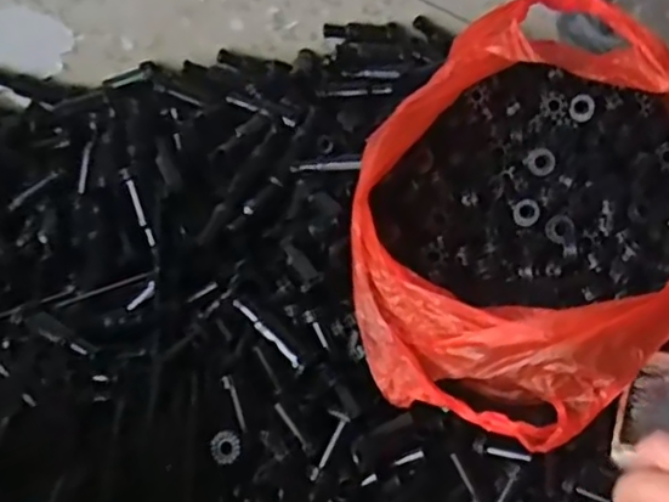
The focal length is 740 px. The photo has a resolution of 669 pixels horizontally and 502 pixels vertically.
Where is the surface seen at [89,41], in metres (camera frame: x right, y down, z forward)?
(-0.196, -0.173, 0.696)

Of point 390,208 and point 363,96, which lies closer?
point 390,208

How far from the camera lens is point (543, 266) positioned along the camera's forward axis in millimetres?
463

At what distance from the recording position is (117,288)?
57.9cm

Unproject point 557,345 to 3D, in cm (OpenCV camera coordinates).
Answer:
(12.9, 5.5, 41.5)

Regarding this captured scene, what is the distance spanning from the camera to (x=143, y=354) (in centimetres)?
52.4

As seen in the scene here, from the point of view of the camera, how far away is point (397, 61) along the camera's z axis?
0.684 metres

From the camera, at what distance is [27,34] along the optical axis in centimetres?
68.7

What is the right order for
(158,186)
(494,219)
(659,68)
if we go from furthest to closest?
(158,186) > (494,219) > (659,68)

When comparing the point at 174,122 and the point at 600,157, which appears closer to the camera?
the point at 600,157

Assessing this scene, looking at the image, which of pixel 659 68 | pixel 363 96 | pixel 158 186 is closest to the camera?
pixel 659 68

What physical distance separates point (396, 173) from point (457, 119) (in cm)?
6.9

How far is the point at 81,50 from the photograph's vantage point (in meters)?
0.699

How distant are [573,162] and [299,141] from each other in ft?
0.770

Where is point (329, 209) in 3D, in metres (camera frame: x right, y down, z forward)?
(-0.001, -0.029, 0.557)

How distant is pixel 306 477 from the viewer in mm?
444

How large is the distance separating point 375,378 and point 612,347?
149mm

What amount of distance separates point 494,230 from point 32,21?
42.5 centimetres

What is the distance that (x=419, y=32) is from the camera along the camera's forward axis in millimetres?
721

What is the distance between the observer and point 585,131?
491mm

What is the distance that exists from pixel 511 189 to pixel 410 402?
0.161 m

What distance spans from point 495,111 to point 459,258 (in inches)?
4.67

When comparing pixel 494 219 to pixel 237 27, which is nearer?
pixel 494 219
